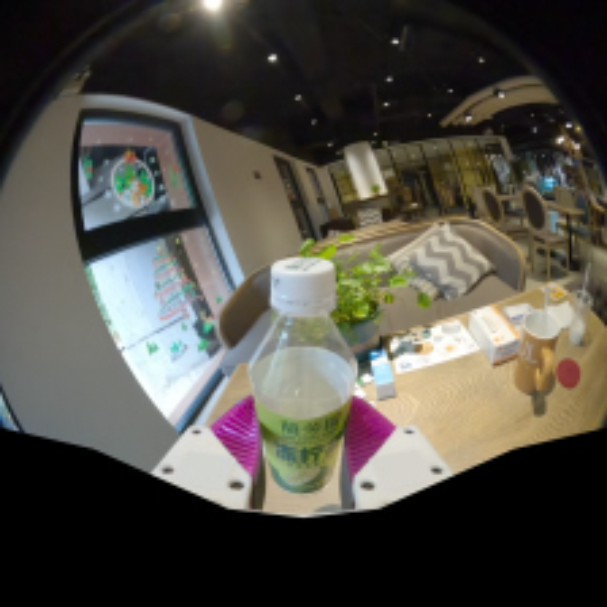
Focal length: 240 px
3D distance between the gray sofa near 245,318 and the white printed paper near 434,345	47 in
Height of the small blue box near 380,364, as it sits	2 in
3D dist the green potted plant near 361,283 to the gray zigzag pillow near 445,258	37 in
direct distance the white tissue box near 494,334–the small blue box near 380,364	10 in
